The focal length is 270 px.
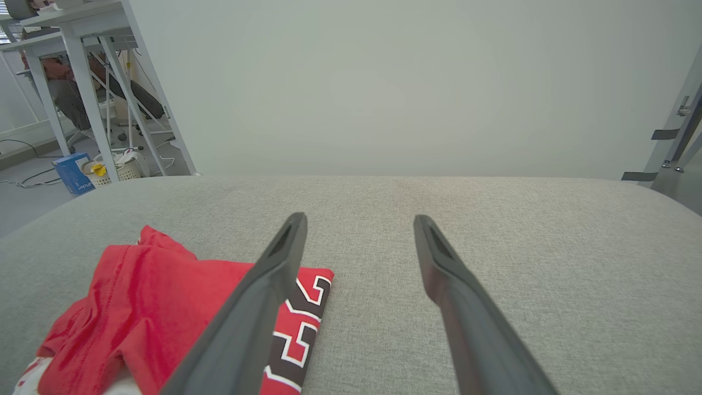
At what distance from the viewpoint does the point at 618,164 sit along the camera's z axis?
522mm

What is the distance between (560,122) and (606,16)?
178mm

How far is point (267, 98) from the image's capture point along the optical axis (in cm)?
57.2

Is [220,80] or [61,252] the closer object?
[61,252]

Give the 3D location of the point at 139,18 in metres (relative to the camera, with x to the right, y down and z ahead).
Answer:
(-0.442, -0.376, 0.544)

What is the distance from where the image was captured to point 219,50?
21.46 inches

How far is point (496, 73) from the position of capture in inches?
18.85

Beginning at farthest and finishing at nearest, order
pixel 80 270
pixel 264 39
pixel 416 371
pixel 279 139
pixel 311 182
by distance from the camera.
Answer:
1. pixel 279 139
2. pixel 264 39
3. pixel 311 182
4. pixel 80 270
5. pixel 416 371

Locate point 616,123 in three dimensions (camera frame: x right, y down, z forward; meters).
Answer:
(0.500, -0.139, 0.485)

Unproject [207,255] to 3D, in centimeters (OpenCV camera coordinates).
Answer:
(-15.6, 6.5, 29.6)

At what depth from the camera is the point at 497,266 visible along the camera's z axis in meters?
0.248

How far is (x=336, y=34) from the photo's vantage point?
491 mm

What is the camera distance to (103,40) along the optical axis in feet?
3.461

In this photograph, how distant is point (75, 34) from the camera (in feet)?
2.677

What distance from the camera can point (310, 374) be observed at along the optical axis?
18.3 centimetres

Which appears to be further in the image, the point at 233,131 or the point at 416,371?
the point at 233,131

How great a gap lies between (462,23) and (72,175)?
1.772m

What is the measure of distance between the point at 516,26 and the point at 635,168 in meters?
0.382

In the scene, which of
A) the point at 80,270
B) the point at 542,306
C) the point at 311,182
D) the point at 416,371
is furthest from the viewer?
the point at 311,182

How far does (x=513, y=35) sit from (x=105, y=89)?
257.4 centimetres

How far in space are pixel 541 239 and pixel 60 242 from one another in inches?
23.40

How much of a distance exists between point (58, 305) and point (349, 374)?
0.974ft

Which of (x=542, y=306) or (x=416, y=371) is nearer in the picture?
(x=416, y=371)
